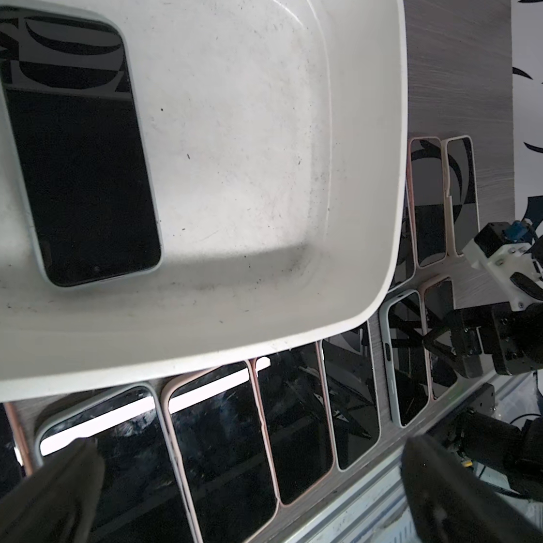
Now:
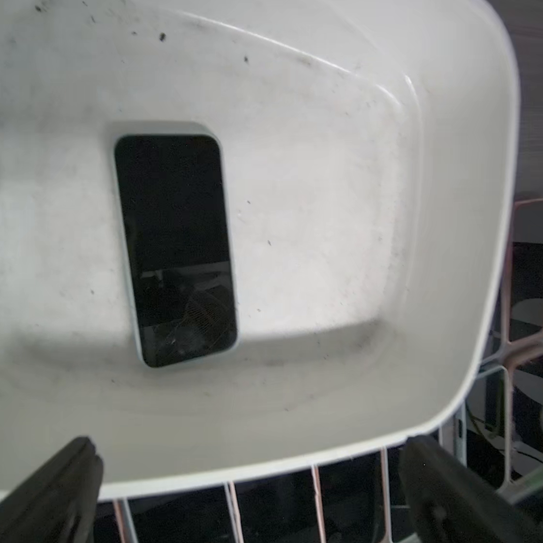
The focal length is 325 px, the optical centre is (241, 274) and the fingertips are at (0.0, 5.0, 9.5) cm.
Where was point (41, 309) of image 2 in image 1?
out of view
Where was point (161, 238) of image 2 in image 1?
[59, 141]
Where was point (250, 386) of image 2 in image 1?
[180, 307]
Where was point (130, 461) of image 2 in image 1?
[36, 365]
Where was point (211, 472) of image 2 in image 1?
[138, 366]
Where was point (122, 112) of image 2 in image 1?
out of view
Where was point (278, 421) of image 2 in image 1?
[212, 329]
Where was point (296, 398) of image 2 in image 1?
[231, 313]
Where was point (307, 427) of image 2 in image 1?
[243, 330]
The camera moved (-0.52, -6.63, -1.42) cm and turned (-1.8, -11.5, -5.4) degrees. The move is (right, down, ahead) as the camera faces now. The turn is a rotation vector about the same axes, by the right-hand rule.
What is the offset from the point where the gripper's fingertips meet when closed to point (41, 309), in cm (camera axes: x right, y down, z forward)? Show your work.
Same point in image 1: out of view, so can't triangulate
Depth by eye ≈ 20.1 cm
Right of the camera ≈ -12.4 cm
Down from the camera ≈ 2.0 cm
Offset = (right, down, depth) - fingertips = (-12.4, 2.0, 20.1) - (0.0, 5.0, 9.5) = (-12.4, -3.0, 10.6) cm
Would closing now pinch that exact spot? no
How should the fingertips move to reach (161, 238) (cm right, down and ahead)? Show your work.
Same point in image 1: (59, 141)
Lens distortion: small
Without the rotation = (59, 141) rotated by (1.8, 11.5, 5.4) degrees = (148, 128)
Disparity in y = 128 - 238 = -110 px
Pixels from centre = 128 - 274 = -146 px
Depth = (focal length * move down - pixels from centre * move ahead) / disparity = (325 * (-6.63) - (-146) * (-1.42)) / (-110) = (-2154.75 - 207.32) / (-110) = -2362.07 / (-110) = 21.5 cm
Right of the camera ≈ -5.3 cm
Down from the camera ≈ -2.2 cm
Offset = (right, down, depth) - fingertips = (-5.3, -2.2, 21.5) - (0.0, 5.0, 9.5) = (-5.3, -7.2, 12.0) cm
Would closing now pinch that exact spot? no
